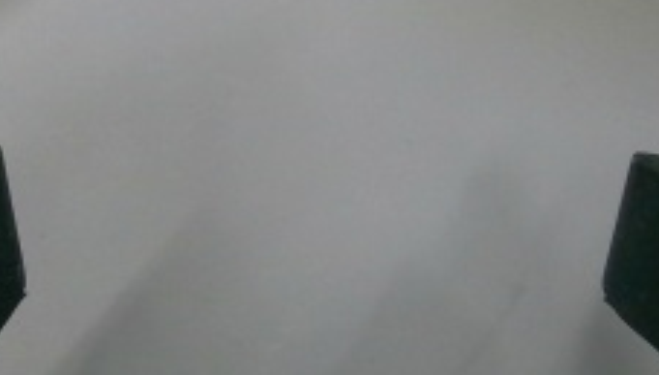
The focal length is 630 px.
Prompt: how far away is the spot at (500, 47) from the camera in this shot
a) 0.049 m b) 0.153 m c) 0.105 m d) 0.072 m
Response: b

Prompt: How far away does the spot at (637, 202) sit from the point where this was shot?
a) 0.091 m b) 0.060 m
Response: a

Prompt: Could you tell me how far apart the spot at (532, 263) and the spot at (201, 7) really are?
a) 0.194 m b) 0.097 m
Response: b

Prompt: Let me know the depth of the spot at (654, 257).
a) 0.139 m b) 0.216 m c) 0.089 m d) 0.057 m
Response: c

